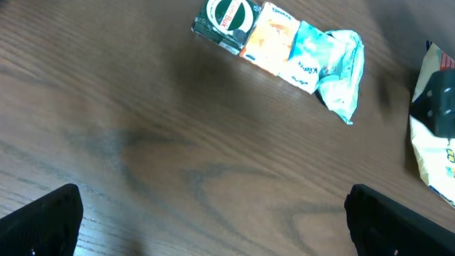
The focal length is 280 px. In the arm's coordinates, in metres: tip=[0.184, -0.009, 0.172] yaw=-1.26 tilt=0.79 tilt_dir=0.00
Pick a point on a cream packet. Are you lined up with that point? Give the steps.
Cream packet: at (442, 150)
Where the gripper would land if it went straight down: (154, 189)
Error right in the picture ~ 0.346 m
Error up in the picture ~ 0.046 m
Picture right, in the arm's axes = (cos(yaw), sin(yaw)) = (cos(-1.26), sin(-1.26)) = (0.306, -0.952)
Picture up, in the arm's axes = (-sin(yaw), cos(yaw)) = (0.952, 0.306)
Move = error right * picture right + error up * picture up = 0.346 * (0.306, -0.952) + 0.046 * (0.952, 0.306) = (0.150, -0.315) m
New position = tip + move = (0.184, -0.009) + (0.150, -0.315) = (0.334, -0.324) m
Distance to move = sqrt(0.150**2 + (-0.315)**2) = 0.349 m
Lined up (within 0.02 m)? 0.349 >= 0.02, so no
